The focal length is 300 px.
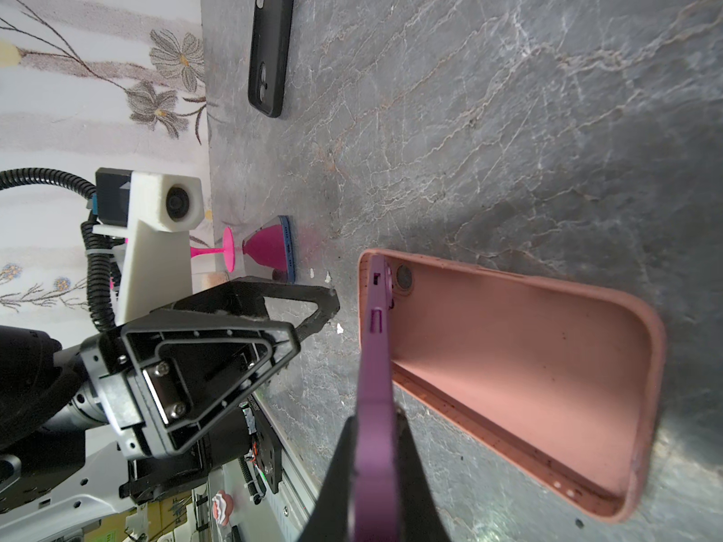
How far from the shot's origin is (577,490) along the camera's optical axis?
114 millimetres

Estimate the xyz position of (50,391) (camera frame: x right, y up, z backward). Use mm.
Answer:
(-176, -64, -185)

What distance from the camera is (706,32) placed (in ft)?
0.249

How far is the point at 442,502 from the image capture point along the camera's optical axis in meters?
0.176

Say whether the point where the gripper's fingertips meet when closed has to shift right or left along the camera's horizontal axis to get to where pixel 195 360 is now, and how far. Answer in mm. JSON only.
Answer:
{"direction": "left", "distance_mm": 93}

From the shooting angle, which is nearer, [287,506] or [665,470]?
[665,470]

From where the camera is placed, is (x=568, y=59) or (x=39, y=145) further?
(x=39, y=145)

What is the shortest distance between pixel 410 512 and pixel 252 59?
402 millimetres

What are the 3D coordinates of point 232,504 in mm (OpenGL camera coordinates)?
(-265, -450, -661)

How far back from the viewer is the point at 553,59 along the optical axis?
107 mm

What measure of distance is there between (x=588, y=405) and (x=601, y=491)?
29 mm

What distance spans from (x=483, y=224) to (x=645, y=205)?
0.185ft

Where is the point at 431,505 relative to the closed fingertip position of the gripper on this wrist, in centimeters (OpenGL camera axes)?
(1.1, 0.2, 3.2)

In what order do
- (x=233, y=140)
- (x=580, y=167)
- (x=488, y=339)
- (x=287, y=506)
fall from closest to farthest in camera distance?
1. (x=580, y=167)
2. (x=488, y=339)
3. (x=287, y=506)
4. (x=233, y=140)

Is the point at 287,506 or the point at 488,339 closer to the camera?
the point at 488,339

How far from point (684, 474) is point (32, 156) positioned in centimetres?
81.4

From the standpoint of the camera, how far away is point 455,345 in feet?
0.501

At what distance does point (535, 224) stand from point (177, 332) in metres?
0.173

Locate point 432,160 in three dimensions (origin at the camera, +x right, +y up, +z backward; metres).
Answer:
(0.037, 0.055, -0.158)

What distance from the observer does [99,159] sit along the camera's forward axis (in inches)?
22.63

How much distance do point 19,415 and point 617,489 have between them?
0.928ft

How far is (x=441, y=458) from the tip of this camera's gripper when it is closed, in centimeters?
10.2

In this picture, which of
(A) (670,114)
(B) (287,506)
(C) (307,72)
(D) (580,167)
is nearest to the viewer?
(A) (670,114)

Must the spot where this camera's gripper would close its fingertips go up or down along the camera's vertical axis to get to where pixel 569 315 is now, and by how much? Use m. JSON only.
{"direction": "up", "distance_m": 0.032}

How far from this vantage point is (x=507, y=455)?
0.135 m

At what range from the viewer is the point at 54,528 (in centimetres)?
32.6

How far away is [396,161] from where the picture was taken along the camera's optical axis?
7.06 inches
